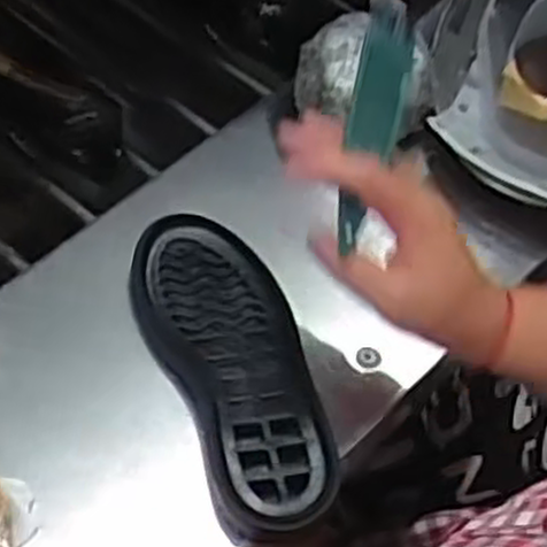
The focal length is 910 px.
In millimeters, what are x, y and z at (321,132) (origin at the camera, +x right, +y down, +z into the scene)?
(25, -74, 498)

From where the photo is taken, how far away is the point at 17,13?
95.5 cm

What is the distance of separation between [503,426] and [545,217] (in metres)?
0.16

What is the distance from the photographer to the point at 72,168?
704mm

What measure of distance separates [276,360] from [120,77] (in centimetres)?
61.1

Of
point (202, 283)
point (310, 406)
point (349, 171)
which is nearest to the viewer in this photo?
point (349, 171)

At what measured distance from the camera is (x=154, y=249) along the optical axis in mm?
607

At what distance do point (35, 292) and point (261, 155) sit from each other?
8.01 inches

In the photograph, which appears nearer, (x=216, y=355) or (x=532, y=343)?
(x=532, y=343)

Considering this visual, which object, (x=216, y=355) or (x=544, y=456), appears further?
(x=544, y=456)

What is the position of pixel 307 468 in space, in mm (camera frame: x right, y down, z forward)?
(19, 110, 508)

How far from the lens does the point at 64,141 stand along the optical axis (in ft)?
2.27

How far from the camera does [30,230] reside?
104.7 cm

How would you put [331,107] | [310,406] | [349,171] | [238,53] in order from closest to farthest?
1. [349,171]
2. [310,406]
3. [331,107]
4. [238,53]

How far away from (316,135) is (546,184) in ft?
0.76

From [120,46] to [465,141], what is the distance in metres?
0.49

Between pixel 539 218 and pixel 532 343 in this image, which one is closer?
pixel 532 343

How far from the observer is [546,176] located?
0.67 metres

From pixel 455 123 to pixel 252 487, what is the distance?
33.2 cm

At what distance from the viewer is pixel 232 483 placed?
0.51 metres

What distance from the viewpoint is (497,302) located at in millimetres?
498

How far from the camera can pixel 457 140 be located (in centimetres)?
68.0

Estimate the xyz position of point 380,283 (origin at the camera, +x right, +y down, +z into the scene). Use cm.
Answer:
(5.6, 0.6, 48.3)
